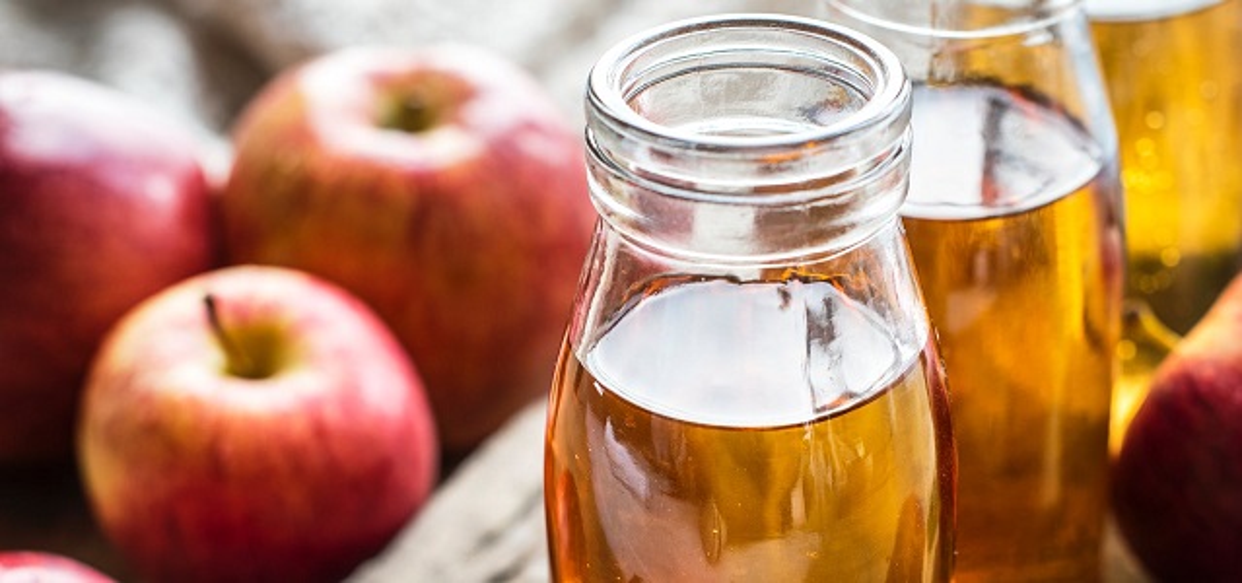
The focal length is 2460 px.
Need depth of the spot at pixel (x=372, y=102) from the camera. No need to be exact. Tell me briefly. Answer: Approximately 53 centimetres.
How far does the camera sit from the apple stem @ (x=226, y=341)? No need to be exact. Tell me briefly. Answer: Maybe 47 centimetres.
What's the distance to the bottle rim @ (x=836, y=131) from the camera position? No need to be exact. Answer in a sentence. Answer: Its depth is about 30 centimetres.
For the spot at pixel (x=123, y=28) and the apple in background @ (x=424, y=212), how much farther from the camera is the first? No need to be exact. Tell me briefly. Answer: Roughly 14 centimetres farther from the camera.
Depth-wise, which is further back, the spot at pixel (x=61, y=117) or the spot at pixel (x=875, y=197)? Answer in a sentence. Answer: That would be the spot at pixel (x=61, y=117).
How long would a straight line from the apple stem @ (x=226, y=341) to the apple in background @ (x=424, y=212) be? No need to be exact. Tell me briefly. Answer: Approximately 5 centimetres.
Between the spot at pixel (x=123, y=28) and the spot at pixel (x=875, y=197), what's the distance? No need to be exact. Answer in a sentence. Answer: My estimate is 37 centimetres.
